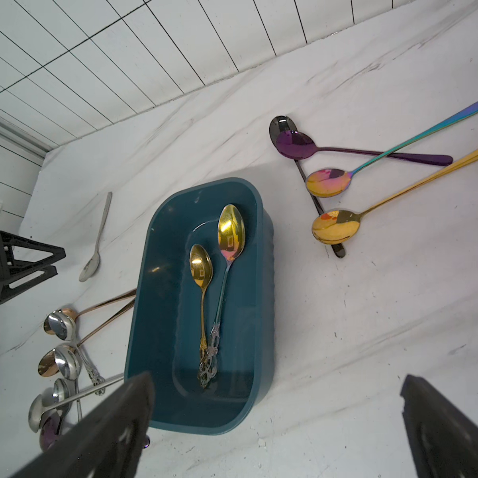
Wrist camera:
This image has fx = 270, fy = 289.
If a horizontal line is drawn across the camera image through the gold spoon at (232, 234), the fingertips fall below it.
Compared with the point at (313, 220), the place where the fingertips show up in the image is lower.
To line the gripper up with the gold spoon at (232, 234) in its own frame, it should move 5.7 cm to the left and 5.7 cm down.
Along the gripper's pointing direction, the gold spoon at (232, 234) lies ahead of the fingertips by 23.8 cm.
